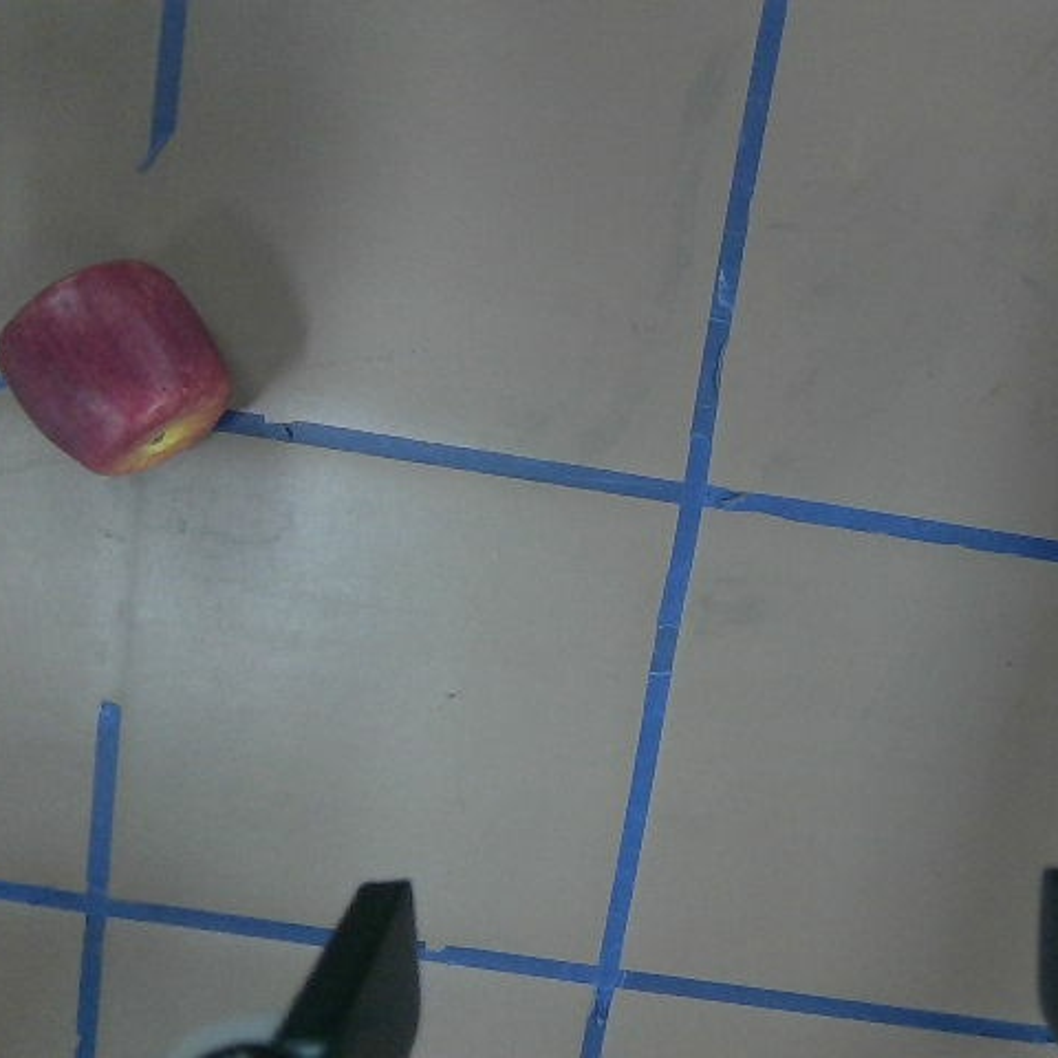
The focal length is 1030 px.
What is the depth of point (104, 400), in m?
0.386
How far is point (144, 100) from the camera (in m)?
0.424
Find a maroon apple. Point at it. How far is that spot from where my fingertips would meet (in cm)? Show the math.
Where the fingertips would meet: at (721, 898), depth ≈ 16.0 cm
Maroon apple: at (109, 358), depth ≈ 38.6 cm
Forward = object depth − fingertip depth = 38.6 − 16.0 = 22.6 cm
Right of the fingertips ≈ -21.4 cm
Down from the fingertips ≈ -12.2 cm
Straight-line distance = √(forward² + right² + down²) = √(22.6² + (-21.4)² + (-12.2)²) = 33.4 cm
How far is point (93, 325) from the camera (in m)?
0.385
